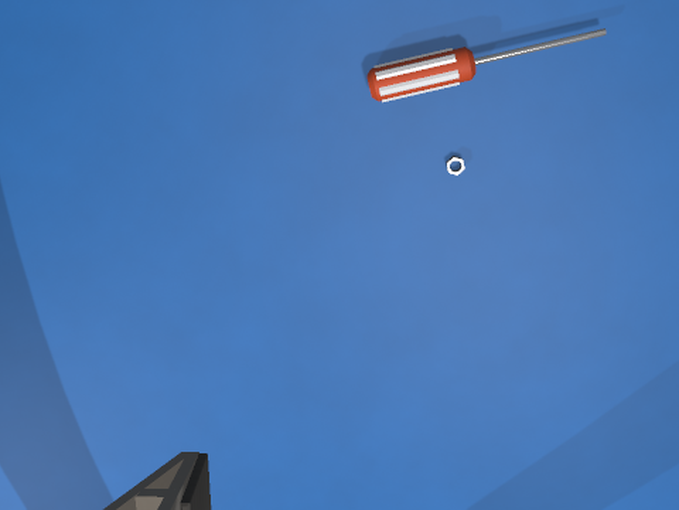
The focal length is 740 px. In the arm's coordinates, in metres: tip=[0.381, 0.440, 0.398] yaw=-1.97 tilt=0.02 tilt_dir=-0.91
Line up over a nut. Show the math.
Nut: pixel (449, 163)
Spot straight below the gripper: (405, 160)
Error right in the picture: about 0.025 m
Error up in the picture: about 0.000 m
Picture right, in the arm's axes = (cos(yaw), sin(yaw)) = (cos(-1.97), sin(-1.97)) = (-0.389, -0.921)
Picture up, in the arm's axes = (-sin(yaw), cos(yaw)) = (0.921, -0.389)
Move = error right * picture right + error up * picture up = 0.025 * (-0.389, -0.921) + 0.000 * (0.921, -0.389) = (-0.010, -0.023) m
Goal = tip + move = (0.381, 0.440) + (-0.010, -0.023) = (0.371, 0.417) m
Length of the move = sqrt((-0.010)^2 + (-0.023)^2) = 0.025 m
Lined up before the move (within 0.02 m)? 0.025 >= 0.02, so no
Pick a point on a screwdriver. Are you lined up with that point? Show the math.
Screwdriver: pixel (444, 68)
Spot straight below the gripper: (405, 160)
Error right in the picture: about 0.018 m
Error up in the picture: about 0.054 m
Picture right, in the arm's axes = (cos(yaw), sin(yaw)) = (cos(-1.97), sin(-1.97)) = (-0.389, -0.921)
Picture up, in the arm's axes = (-sin(yaw), cos(yaw)) = (0.921, -0.389)
Move = error right * picture right + error up * picture up = 0.018 * (-0.389, -0.921) + 0.054 * (0.921, -0.389) = (0.043, -0.038) m
Goal = tip + move = (0.381, 0.440) + (0.043, -0.038) = (0.424, 0.402) m
Length of the move = sqrt(0.043^2 + (-0.038)^2) = 0.057 m
Lined up (within 0.02 m)? 0.057 >= 0.02, so no
